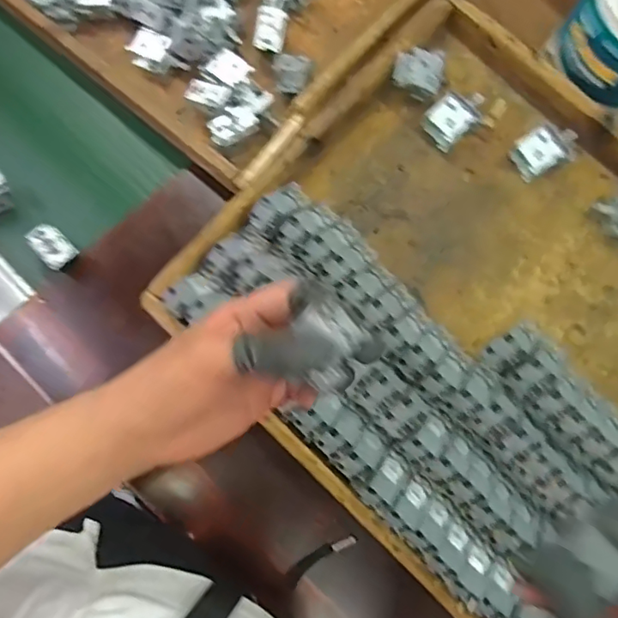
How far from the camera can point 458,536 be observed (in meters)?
0.431

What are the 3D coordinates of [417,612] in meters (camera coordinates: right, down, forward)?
(0.118, 0.331, 0.583)

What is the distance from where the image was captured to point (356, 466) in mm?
422

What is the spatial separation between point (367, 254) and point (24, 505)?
1.020 ft

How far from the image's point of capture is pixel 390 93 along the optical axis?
0.497m

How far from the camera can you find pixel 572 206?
487 millimetres

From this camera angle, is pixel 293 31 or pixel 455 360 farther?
pixel 293 31

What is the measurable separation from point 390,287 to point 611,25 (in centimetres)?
27.0

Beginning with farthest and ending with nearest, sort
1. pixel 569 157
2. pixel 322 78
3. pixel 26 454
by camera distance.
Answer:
pixel 322 78
pixel 569 157
pixel 26 454

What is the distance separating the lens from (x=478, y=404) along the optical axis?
16.31 inches

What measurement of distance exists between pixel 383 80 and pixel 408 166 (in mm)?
81

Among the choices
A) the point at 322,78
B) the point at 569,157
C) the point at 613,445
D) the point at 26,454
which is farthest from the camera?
the point at 322,78

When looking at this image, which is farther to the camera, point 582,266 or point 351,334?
point 582,266

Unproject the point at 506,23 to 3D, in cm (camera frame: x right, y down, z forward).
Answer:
(20.5, -29.6, 55.4)

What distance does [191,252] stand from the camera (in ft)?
1.535

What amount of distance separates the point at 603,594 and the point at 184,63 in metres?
0.536

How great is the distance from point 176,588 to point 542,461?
28.5cm

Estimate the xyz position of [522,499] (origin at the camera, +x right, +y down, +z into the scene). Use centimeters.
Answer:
(17.3, 15.5, 43.4)

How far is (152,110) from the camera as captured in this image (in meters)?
0.513

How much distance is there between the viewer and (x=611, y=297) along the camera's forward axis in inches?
18.67

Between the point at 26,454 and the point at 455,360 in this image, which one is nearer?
the point at 26,454

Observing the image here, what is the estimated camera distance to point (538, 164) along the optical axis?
1.528 ft

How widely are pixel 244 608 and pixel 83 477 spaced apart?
0.565 ft
